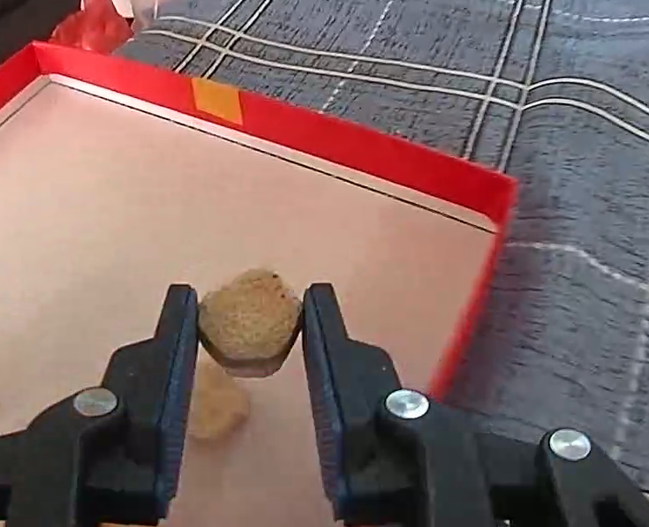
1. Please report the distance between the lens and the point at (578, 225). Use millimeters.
179
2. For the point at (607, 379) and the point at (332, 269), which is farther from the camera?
point at (332, 269)
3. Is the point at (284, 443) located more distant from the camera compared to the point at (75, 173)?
No
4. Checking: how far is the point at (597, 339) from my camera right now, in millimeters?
157
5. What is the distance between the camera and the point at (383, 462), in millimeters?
78
